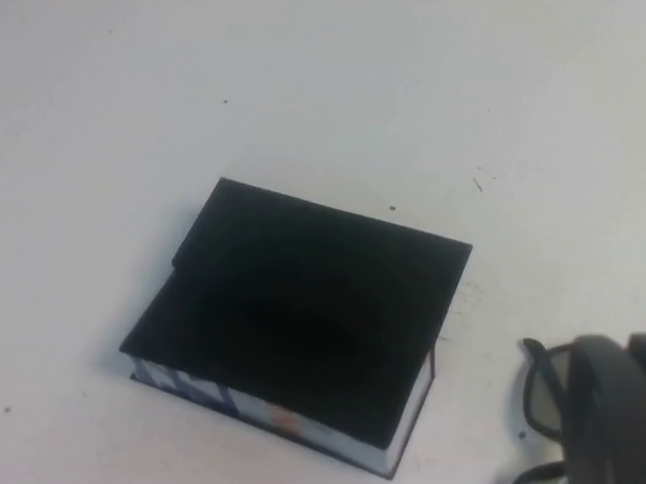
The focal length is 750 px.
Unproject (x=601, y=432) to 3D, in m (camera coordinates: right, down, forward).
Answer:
(0.037, 0.025, 0.098)

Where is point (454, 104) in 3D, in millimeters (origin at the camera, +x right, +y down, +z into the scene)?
(95, -100, 544)

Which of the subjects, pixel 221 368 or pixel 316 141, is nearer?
pixel 221 368

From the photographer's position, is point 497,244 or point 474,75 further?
point 474,75

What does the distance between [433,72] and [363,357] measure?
26.4cm

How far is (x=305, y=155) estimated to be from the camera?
537 mm

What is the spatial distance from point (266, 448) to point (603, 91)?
1.109ft

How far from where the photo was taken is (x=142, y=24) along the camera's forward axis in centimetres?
65.3

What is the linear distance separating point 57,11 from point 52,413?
0.39 meters

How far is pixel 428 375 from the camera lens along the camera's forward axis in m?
0.41

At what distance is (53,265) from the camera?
519 millimetres

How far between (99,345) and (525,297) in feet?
0.86

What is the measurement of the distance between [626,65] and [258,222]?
0.972 feet

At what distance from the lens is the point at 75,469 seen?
42.2 centimetres

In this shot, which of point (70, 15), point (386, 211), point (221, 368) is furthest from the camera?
point (70, 15)

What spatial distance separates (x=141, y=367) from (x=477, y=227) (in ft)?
0.74

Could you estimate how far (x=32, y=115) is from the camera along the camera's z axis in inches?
24.10

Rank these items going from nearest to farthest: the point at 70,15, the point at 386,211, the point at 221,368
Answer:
1. the point at 221,368
2. the point at 386,211
3. the point at 70,15

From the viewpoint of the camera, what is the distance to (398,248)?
420mm

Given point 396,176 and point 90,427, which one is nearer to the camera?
point 90,427

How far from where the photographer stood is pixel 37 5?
0.69m

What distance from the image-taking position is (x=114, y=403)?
44.4cm

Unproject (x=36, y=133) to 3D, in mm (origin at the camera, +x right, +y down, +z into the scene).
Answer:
(-225, -85, 599)
